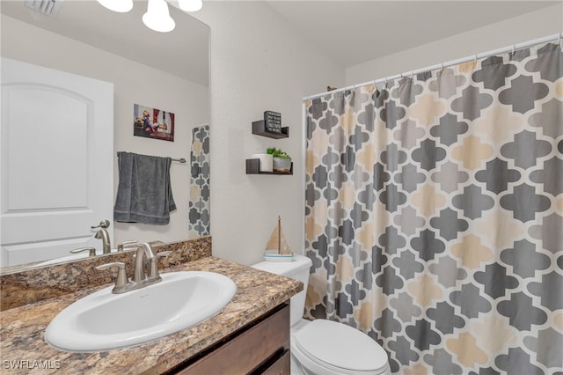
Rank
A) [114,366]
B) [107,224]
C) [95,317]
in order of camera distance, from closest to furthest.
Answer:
[114,366] → [95,317] → [107,224]

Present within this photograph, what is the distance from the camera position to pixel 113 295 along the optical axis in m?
0.82

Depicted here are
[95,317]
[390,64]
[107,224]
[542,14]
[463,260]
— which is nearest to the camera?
[95,317]

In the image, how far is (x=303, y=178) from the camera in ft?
6.51

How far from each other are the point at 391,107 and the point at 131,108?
1408 millimetres

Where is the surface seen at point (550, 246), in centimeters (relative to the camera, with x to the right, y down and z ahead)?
(122, 27, 116)

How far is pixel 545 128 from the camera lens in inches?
45.9

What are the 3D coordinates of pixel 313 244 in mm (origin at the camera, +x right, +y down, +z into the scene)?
(245, 432, 1945)

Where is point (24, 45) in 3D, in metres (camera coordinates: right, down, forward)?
(-0.81, -0.45, 0.80)

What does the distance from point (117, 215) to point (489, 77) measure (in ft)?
6.02

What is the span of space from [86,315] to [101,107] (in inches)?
28.2

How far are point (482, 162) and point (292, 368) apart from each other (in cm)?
153

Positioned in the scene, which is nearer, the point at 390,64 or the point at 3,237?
the point at 3,237

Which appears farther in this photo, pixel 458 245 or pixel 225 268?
pixel 458 245

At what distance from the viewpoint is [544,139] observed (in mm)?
1169

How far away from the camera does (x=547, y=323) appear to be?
1.17 meters

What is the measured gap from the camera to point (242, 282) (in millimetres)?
969

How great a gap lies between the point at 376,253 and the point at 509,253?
2.08 feet

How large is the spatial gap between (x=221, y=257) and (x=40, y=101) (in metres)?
0.98

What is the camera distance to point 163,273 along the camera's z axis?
1052mm

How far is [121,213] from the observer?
1017mm

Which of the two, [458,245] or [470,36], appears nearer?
[458,245]

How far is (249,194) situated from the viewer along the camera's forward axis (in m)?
1.55
